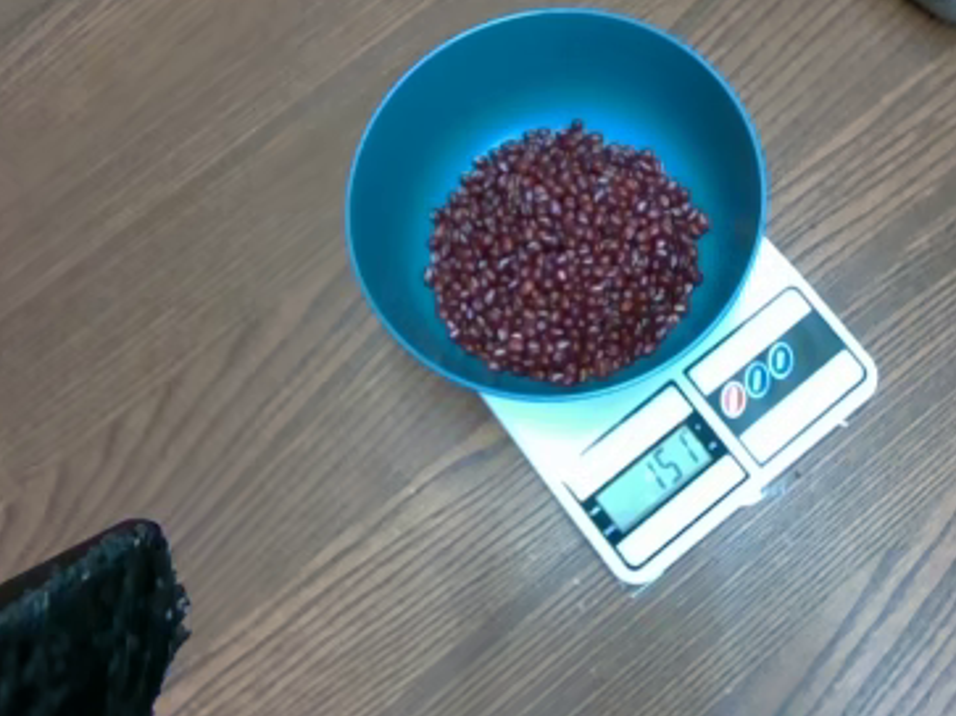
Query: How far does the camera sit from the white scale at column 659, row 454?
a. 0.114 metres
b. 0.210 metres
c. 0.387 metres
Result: c
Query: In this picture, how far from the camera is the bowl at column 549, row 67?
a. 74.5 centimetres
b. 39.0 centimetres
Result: b
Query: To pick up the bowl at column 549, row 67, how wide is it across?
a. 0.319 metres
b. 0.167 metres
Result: b
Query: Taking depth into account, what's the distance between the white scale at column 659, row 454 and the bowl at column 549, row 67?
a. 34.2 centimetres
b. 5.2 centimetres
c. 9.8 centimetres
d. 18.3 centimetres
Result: d
